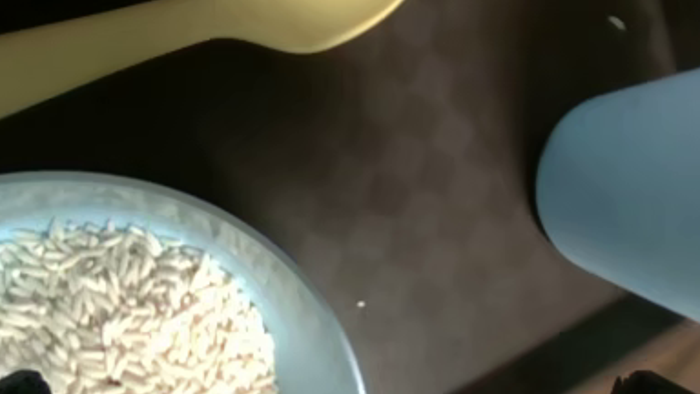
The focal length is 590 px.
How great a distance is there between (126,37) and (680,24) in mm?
182

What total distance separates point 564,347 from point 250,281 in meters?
0.116

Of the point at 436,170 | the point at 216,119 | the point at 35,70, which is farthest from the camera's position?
the point at 436,170

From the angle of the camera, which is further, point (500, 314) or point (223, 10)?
point (500, 314)

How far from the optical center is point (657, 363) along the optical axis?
0.218 metres

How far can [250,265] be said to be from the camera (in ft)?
0.396

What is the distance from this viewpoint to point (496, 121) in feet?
0.607

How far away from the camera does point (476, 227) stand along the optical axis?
185 millimetres

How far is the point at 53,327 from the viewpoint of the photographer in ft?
0.450

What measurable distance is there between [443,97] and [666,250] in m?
0.074

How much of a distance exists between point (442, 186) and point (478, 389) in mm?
66

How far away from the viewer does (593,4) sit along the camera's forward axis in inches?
7.65

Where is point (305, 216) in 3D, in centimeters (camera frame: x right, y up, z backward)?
(-1.3, -0.5, -16.6)

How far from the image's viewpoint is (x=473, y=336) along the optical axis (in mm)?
188

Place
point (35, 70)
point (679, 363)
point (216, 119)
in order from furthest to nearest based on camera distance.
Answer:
1. point (679, 363)
2. point (216, 119)
3. point (35, 70)

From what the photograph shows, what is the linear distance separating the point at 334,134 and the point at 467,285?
64mm

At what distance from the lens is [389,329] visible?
177 millimetres

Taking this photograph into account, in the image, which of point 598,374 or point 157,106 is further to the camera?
point 598,374

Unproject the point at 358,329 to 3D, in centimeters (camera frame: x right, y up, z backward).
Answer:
(0.2, -3.9, -17.4)

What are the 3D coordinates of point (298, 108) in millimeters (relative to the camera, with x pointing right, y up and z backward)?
(-14, 24, -162)

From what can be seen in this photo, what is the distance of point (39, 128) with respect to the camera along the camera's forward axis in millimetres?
140

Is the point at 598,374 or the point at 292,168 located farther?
the point at 598,374
